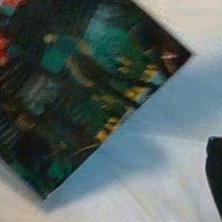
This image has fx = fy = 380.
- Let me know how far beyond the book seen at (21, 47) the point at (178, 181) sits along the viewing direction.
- 8.4 cm
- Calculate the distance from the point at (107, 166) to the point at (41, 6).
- 14.8 cm
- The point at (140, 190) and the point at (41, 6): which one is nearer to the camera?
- the point at (41, 6)
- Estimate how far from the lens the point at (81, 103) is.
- 25.1 cm
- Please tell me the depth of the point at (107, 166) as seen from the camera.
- 32.3 cm
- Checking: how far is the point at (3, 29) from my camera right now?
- 24.2 cm
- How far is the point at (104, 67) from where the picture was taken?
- 24.1 cm
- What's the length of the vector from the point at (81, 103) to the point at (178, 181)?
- 12.5 cm
